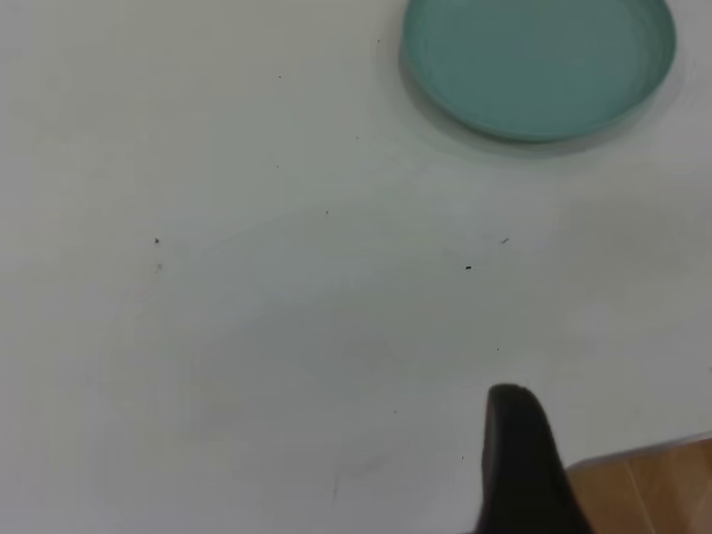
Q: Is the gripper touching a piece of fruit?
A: No, there is no fruit in view.
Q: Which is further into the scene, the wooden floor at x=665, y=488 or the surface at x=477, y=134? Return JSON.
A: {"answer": "surface at x=477, y=134"}
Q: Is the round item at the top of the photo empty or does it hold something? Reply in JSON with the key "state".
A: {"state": "empty"}
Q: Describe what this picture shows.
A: A pale, speckled white surface with a round green plate-like item at the top, a dark gripper finger at the bottom, and a brown wood-look area in the lower right corner.
